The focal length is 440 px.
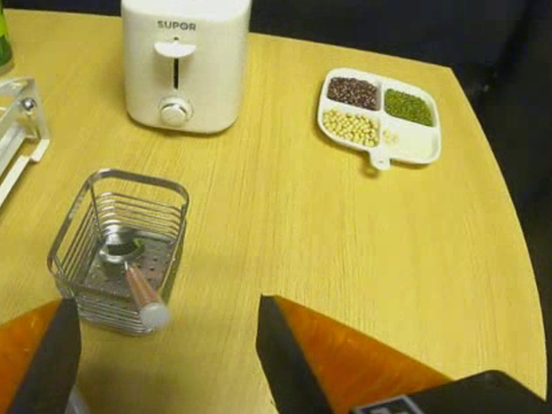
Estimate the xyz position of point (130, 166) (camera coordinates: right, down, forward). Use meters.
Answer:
(-0.137, -0.042, 0.398)

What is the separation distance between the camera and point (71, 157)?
1.292 ft

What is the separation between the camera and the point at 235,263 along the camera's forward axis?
0.348m

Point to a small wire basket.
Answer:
(119, 268)

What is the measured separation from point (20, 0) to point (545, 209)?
3.516 ft

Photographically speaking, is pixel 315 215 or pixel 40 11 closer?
pixel 315 215

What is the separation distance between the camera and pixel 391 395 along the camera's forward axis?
93 millimetres

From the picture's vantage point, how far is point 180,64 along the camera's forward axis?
0.370 meters

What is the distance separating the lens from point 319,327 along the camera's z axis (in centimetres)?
12.9

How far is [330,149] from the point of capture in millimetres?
458

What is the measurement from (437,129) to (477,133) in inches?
3.29

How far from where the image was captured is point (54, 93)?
45.3 cm

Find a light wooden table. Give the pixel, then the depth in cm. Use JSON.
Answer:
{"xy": [351, 264], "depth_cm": 36.7}

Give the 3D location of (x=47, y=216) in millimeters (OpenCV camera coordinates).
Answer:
(-194, 15, 344)

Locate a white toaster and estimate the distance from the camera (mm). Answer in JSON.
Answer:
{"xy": [188, 42], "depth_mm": 351}

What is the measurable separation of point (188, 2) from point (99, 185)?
0.204 meters

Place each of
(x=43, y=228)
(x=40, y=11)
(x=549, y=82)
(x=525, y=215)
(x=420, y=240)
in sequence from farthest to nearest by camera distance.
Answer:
(x=525, y=215), (x=549, y=82), (x=40, y=11), (x=420, y=240), (x=43, y=228)

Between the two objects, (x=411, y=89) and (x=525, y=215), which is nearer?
(x=411, y=89)

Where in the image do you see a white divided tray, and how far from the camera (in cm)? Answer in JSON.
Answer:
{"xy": [382, 117], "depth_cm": 47.5}

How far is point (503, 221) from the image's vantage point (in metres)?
0.429

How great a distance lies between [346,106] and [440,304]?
266mm
